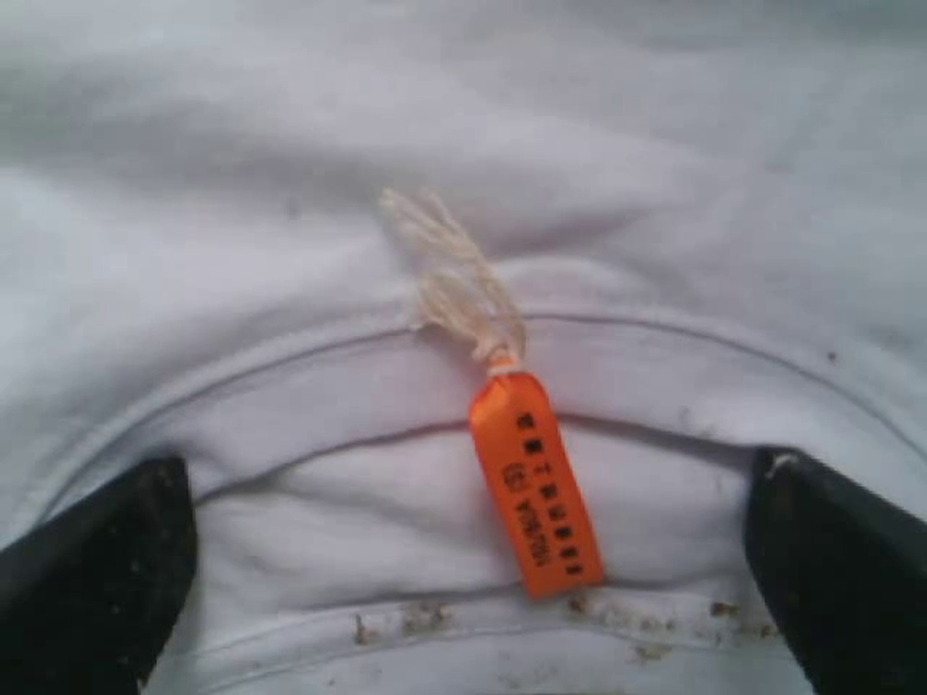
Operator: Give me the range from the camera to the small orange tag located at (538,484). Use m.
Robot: 0.112
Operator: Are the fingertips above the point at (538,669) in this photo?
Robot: yes
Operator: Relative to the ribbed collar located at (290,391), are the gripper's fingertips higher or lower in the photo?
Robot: lower
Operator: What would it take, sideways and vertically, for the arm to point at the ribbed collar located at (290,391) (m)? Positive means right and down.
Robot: -0.030, -0.018
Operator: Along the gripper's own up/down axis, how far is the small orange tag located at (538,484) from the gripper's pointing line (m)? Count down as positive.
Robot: -0.007
